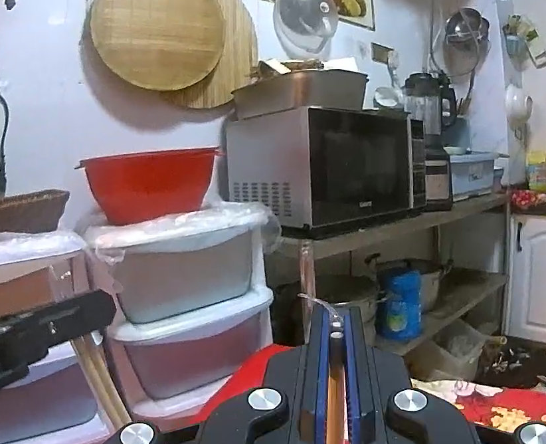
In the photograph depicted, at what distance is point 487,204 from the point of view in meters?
1.360

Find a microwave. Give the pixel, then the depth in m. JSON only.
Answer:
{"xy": [326, 168], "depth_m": 0.877}

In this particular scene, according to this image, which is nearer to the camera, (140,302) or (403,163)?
(140,302)

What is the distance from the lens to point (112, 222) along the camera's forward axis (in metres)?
0.751

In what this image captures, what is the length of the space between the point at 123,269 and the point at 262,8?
3.051ft

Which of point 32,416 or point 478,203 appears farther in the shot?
point 478,203

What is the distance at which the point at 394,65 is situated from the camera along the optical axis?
1580mm

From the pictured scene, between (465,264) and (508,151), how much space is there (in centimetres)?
61.2

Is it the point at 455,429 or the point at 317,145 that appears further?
the point at 317,145

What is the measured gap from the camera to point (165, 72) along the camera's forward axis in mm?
947

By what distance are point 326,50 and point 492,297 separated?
1.239 m

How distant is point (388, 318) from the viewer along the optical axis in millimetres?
1093

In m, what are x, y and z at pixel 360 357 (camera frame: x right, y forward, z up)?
(0.021, 0.095, -0.033)

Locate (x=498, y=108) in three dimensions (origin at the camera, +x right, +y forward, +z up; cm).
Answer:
(109.5, 173.3, 57.0)

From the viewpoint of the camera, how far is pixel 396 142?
1032mm

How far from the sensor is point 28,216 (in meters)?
0.594

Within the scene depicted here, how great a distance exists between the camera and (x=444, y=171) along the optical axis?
1193mm

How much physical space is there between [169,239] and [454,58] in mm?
1781
